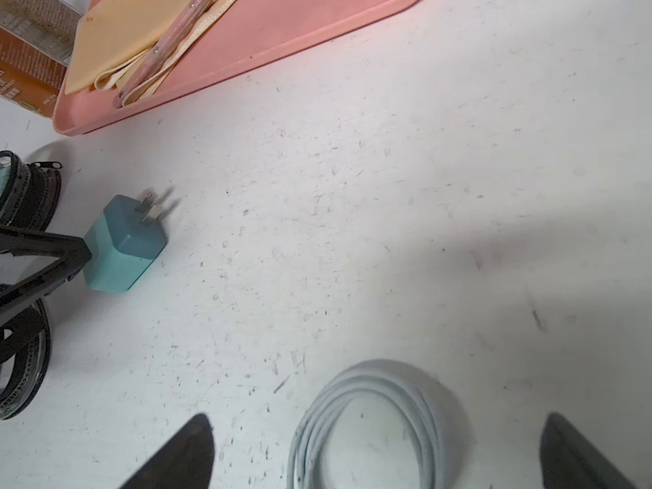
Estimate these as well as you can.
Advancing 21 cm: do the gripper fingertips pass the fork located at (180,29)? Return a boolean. false
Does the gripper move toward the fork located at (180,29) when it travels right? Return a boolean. false
